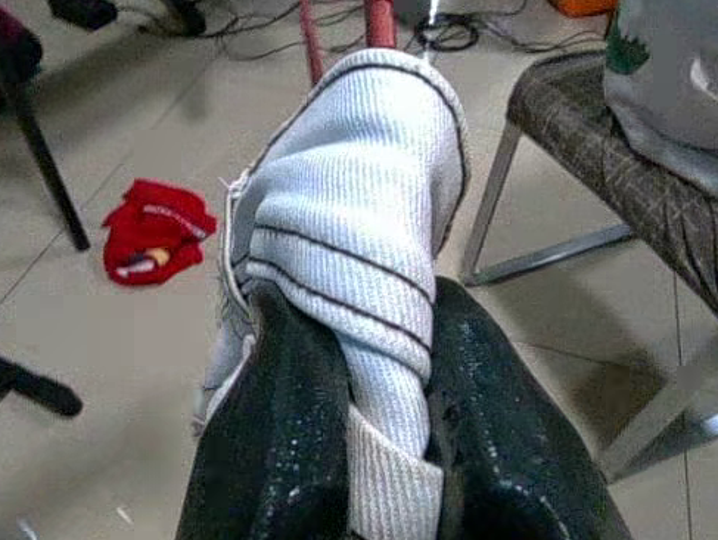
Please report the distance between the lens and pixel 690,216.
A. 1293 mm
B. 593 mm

B

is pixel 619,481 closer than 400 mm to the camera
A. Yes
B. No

B

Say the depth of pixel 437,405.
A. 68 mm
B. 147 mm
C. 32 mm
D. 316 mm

A

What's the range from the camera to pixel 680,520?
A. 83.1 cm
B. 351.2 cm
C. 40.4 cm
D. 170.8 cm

A

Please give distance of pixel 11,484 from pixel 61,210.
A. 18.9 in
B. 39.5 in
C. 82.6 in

A

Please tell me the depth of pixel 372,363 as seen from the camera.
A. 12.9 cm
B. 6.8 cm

B

